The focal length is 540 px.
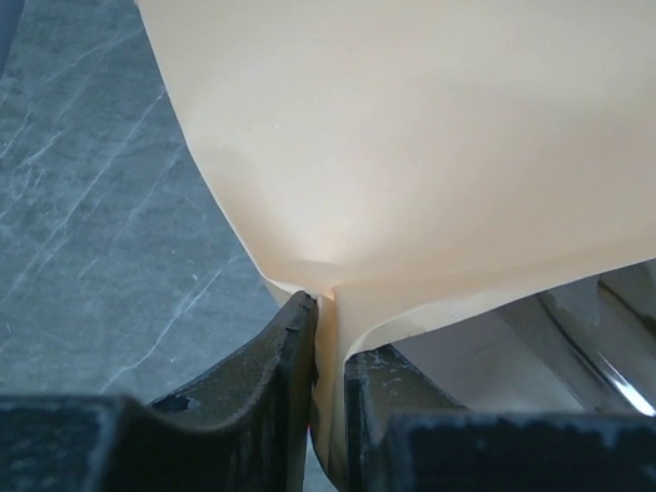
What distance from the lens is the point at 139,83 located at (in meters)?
0.357

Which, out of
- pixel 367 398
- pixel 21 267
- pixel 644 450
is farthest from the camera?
pixel 21 267

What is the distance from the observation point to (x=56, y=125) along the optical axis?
1.218 ft

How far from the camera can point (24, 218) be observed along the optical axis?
37.5cm

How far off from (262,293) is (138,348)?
0.091m

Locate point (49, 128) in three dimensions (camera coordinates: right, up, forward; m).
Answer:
(-0.189, 0.080, 0.373)

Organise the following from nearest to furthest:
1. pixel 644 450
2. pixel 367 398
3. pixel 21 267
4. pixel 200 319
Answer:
pixel 644 450
pixel 367 398
pixel 200 319
pixel 21 267

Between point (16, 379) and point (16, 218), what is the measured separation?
0.359ft

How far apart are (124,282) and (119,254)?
0.018 metres

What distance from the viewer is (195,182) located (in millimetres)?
344

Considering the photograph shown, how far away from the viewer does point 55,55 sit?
14.70 inches

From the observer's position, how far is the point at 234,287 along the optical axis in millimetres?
335

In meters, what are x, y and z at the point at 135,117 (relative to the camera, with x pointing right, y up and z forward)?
(-0.125, 0.084, 0.356)

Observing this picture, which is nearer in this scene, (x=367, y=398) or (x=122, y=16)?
(x=367, y=398)

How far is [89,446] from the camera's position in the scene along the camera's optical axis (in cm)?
3.3

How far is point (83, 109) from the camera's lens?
36.7 cm

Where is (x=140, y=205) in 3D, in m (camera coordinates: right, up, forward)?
(-0.120, 0.026, 0.353)

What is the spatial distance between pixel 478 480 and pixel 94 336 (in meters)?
0.368

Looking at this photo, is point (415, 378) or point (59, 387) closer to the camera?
point (415, 378)

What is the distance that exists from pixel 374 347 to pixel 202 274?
0.841 ft

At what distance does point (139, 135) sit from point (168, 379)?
15.8 centimetres

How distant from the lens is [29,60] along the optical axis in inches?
14.90

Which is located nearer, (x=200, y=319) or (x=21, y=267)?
(x=200, y=319)
